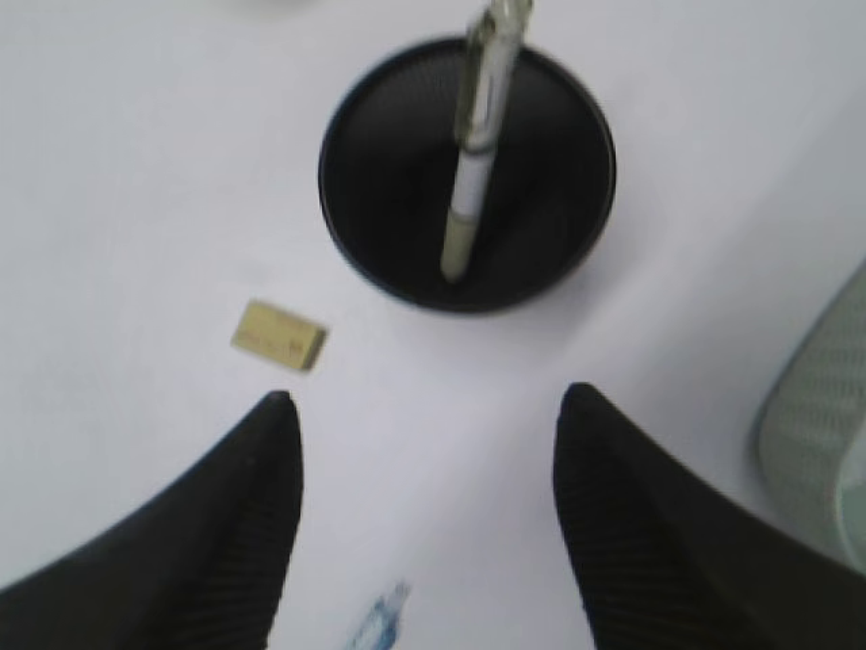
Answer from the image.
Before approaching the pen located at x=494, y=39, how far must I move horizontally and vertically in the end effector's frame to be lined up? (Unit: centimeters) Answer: right 1.9 cm; up 6.3 cm
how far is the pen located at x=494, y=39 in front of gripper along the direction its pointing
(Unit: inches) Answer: ~3.3 in
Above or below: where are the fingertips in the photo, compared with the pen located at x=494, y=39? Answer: below
